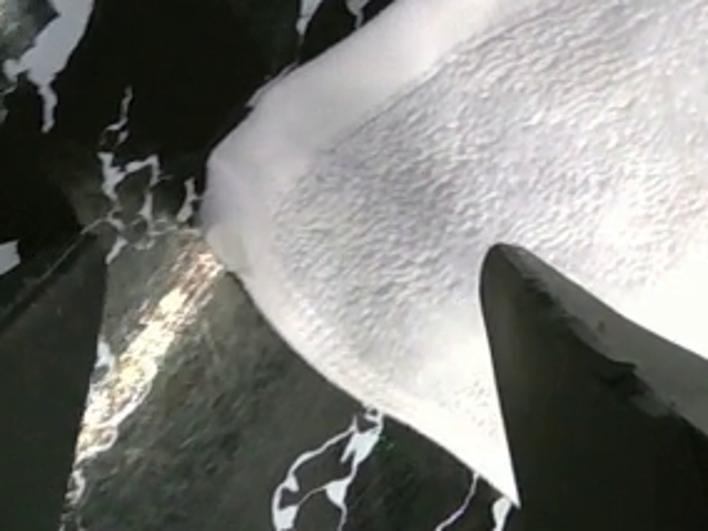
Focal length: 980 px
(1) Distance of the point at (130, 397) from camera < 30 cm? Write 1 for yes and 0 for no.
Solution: 1
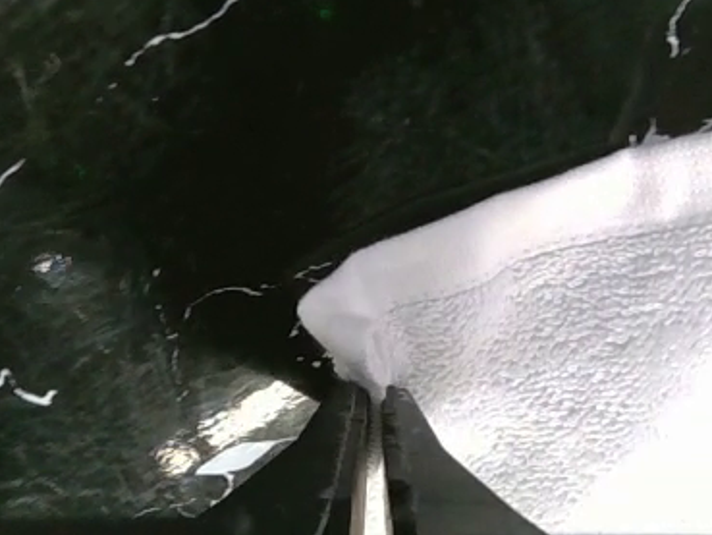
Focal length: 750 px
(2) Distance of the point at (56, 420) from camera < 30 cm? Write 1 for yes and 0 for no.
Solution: 1
